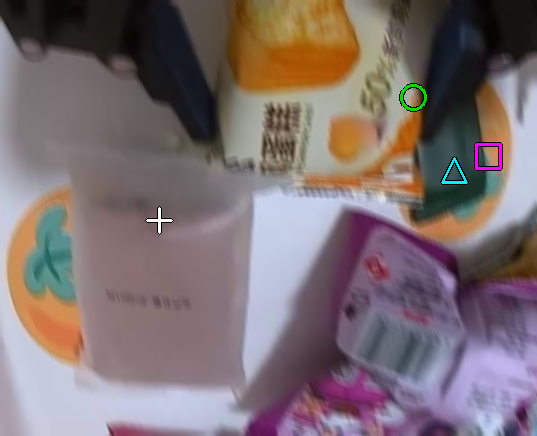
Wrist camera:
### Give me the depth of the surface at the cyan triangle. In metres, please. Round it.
roughly 0.15 meters

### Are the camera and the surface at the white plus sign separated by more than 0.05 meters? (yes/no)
yes

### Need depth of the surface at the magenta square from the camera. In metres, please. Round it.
roughly 0.16 meters

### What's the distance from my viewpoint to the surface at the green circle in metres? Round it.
roughly 0.09 meters

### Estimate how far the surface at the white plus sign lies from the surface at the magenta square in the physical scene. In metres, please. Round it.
roughly 0.17 meters

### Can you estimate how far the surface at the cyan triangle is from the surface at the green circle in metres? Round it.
roughly 0.08 meters

